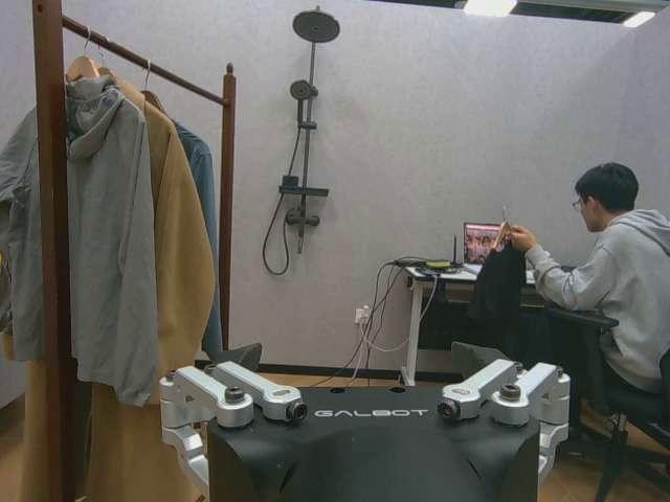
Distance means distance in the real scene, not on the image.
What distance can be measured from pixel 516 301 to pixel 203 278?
123.6cm

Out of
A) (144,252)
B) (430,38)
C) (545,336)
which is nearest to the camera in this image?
(144,252)

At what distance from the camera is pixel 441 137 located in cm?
234.9

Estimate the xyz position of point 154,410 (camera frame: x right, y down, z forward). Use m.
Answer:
(-0.431, 0.362, 0.975)

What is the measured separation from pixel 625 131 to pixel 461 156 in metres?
0.93

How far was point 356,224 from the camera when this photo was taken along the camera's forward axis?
2396 millimetres

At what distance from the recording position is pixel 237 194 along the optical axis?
2.35 metres

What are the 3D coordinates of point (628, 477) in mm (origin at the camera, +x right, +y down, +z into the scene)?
(1199, 904, 1692)

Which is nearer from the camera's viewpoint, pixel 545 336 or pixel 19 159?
pixel 19 159

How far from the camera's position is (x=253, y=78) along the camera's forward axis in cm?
227.6

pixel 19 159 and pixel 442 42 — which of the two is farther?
pixel 442 42

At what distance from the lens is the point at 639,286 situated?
4.570 ft

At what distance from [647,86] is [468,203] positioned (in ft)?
3.58

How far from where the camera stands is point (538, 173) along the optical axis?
7.852 ft

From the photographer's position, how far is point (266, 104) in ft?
7.53

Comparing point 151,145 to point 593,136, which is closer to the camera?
point 151,145

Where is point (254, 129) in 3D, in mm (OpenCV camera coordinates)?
(-456, -717, 2310)

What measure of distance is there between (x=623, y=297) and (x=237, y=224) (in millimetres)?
1856

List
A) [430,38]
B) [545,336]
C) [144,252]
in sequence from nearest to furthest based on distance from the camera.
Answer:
[144,252]
[545,336]
[430,38]

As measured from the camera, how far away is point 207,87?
89.40 inches

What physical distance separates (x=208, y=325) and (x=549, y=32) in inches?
94.65

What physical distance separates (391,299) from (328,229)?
21.59 inches

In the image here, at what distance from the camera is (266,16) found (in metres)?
2.24
